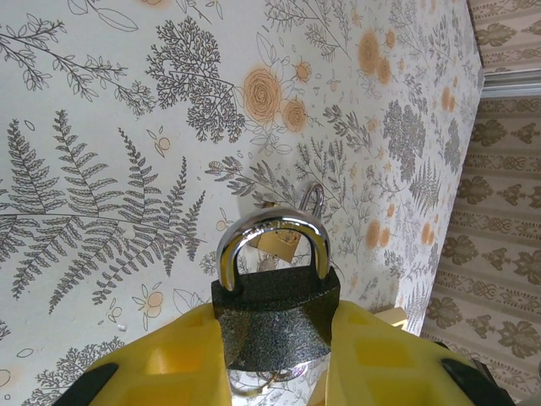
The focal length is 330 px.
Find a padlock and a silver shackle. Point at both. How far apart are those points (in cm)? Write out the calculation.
Padlock: pixel (275, 315), depth ≈ 8.0 cm
Silver shackle: pixel (273, 219), depth ≈ 7.5 cm
Difference in the image plane ≈ 2.3 cm
Depth difference = 8.0 − 7.5 = 0.5 cm
Distance = √(difference in the image plane² + depth difference²) = √(2.3² + 0.5²) = 2.4 cm
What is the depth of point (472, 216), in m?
0.73
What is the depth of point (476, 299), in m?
0.68
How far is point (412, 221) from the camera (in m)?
0.54
